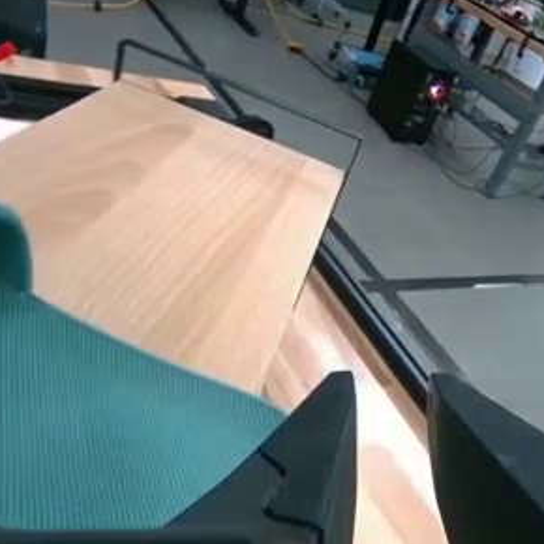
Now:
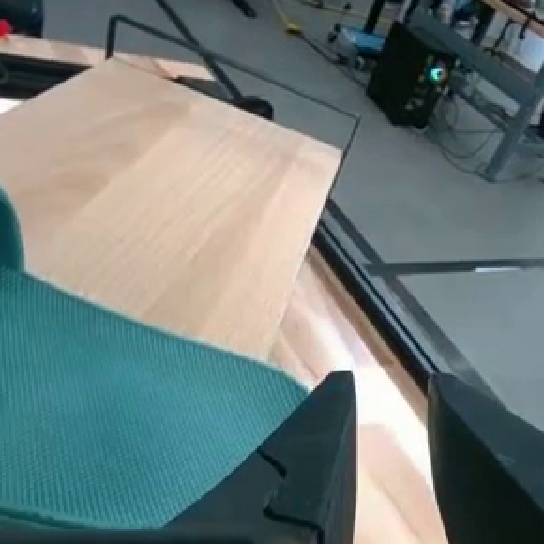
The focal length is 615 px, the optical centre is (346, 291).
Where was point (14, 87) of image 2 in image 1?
[16, 107]
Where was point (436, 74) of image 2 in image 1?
[435, 91]
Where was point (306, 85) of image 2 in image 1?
[307, 102]
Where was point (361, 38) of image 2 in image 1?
[361, 56]
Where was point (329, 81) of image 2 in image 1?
[329, 98]
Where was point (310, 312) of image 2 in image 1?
[309, 330]
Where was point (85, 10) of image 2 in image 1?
[88, 28]
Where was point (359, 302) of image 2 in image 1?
[359, 321]
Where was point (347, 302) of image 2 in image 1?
[347, 321]
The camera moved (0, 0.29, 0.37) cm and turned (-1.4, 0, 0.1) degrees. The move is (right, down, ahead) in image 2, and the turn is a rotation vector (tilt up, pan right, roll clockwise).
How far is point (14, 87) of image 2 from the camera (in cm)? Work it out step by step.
Match in image 1: (16, 107)
Lens distortion: small
Without the rotation = (16, 107) rotated by (1.4, 0, -0.1) degrees = (13, 91)
Disparity in y = 91 - 87 = 4 px, too small to triangulate
Estimated depth ≈ 66.0 cm
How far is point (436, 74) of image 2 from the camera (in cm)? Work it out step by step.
Match in image 1: (435, 91)
Lens distortion: small
Without the rotation = (435, 91) rotated by (1.4, 0, -0.1) degrees = (435, 74)
Disparity in x = 435 - 436 = -1 px, too small to triangulate
Estimated depth ≈ 348.1 cm
